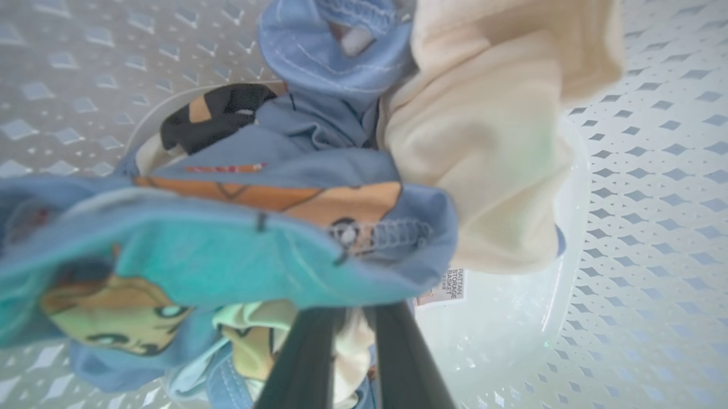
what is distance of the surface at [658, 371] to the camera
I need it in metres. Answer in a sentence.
That's 0.126m.
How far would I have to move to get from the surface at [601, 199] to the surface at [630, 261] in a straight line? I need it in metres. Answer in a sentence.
I'd say 0.034m.
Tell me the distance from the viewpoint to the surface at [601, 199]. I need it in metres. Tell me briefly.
Maybe 0.145m.
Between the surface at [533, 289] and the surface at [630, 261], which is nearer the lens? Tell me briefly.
The surface at [630, 261].
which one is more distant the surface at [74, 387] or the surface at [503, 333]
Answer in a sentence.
The surface at [503, 333], it's more distant.
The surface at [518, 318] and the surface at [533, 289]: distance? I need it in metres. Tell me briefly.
Estimated: 0.022m.
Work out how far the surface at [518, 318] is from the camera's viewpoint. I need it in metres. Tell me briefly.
0.181m, roughly.
